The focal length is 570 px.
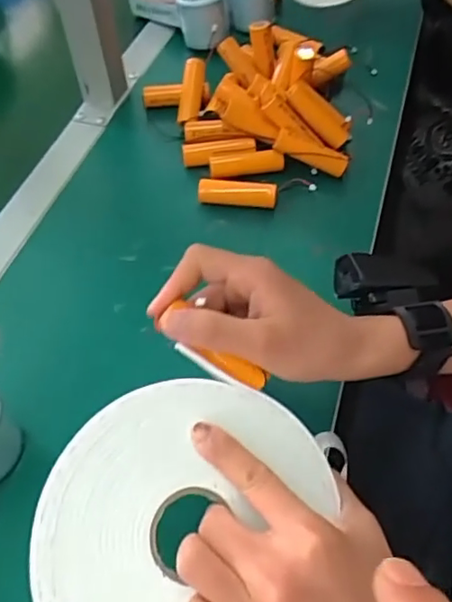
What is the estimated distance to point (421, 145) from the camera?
0.737 m

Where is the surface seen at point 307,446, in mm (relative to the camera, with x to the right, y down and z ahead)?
(45, 79, 316)

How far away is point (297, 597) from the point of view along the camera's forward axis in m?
0.253

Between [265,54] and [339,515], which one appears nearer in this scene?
[339,515]

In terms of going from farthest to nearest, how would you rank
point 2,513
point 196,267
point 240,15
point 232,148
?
point 240,15
point 232,148
point 2,513
point 196,267

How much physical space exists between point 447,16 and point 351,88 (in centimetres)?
13.4

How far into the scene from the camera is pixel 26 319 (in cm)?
46.0

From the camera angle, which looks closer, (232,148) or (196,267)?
(196,267)

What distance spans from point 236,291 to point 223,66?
0.377 metres

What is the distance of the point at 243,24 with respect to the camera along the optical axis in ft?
2.297

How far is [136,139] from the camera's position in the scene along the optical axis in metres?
0.576

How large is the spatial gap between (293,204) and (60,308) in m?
0.226

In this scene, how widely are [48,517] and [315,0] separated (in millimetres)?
644

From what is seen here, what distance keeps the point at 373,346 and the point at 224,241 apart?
0.212 metres

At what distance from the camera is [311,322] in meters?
0.323

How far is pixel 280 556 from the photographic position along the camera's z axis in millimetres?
264

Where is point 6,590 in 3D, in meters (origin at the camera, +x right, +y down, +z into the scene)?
(-0.149, 0.196, 0.405)

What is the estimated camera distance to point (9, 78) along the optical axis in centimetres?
146.4

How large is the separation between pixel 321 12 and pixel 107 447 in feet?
1.970

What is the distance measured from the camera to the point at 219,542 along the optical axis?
0.916ft

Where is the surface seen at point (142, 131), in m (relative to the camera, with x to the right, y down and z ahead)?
(-0.088, -0.181, 0.590)

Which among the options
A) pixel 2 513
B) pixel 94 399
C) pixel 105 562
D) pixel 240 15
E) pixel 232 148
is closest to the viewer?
pixel 105 562

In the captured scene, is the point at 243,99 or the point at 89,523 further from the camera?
the point at 243,99
